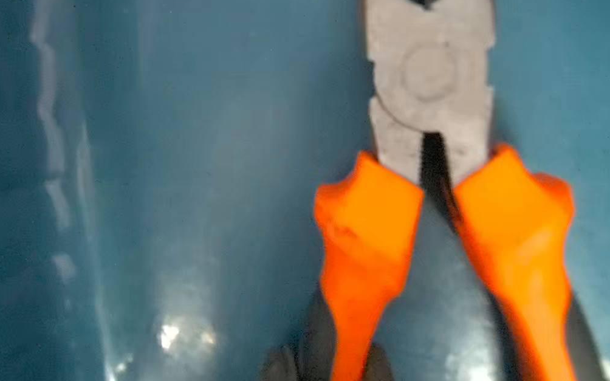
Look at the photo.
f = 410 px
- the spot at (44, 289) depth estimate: 103 millimeters
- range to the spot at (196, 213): 97 millimeters
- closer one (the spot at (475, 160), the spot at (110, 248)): the spot at (475, 160)
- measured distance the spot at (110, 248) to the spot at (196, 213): 23 millimeters
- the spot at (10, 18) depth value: 90 millimeters
